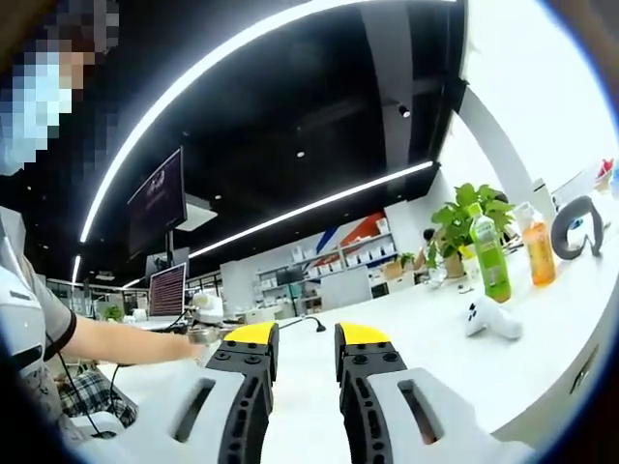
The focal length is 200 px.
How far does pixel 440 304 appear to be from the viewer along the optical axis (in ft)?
1.500

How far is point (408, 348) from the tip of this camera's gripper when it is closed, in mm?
270

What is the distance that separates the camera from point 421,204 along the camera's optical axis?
4.965 m

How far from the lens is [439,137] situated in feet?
9.735

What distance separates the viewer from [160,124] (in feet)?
5.528

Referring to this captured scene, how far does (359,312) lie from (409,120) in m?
2.885

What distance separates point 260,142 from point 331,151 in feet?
3.798

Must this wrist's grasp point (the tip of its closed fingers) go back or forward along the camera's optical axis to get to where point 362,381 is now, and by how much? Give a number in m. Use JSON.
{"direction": "back", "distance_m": 0.070}

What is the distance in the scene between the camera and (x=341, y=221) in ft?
18.795

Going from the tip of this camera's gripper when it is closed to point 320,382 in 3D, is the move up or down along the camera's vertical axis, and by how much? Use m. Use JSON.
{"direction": "down", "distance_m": 0.183}

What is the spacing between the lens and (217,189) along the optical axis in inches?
128.19

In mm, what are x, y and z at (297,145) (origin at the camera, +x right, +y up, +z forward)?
(-150, 1264, 2829)

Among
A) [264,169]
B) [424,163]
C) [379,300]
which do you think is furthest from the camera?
[424,163]

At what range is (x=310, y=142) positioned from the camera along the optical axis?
2.833 meters

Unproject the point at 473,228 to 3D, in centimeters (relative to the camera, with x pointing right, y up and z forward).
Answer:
(34.3, 0.5, 31.8)

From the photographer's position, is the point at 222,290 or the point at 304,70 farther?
the point at 222,290

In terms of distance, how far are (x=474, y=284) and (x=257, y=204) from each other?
3.976 metres

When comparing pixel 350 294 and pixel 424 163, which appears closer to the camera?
pixel 350 294

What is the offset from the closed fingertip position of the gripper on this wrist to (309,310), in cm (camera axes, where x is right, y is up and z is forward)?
(2.7, -207.2, 500.5)

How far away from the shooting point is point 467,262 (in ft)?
1.755

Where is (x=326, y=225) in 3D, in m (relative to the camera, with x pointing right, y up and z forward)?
(0.531, 0.145, 5.744)

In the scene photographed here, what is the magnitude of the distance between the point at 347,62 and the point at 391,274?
263.8 cm

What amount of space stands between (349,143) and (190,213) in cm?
288.8

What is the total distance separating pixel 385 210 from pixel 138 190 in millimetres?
5489

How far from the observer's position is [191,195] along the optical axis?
3.075m

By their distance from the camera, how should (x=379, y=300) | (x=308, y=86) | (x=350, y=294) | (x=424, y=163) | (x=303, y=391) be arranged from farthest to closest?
(x=424, y=163), (x=308, y=86), (x=350, y=294), (x=379, y=300), (x=303, y=391)

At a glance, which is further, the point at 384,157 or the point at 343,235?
the point at 343,235
